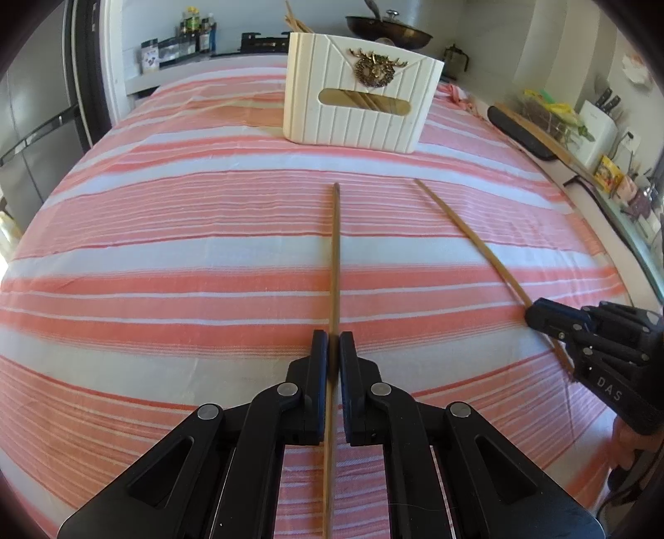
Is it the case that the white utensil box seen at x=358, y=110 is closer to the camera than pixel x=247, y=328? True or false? False.
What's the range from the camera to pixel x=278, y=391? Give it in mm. About 75 millimetres.
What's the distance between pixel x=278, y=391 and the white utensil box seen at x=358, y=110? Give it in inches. About 9.9 inches.
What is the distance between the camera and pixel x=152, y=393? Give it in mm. About 93 millimetres.
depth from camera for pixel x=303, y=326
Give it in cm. About 12.8 centimetres.
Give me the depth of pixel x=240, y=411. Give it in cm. About 6.9 centimetres.
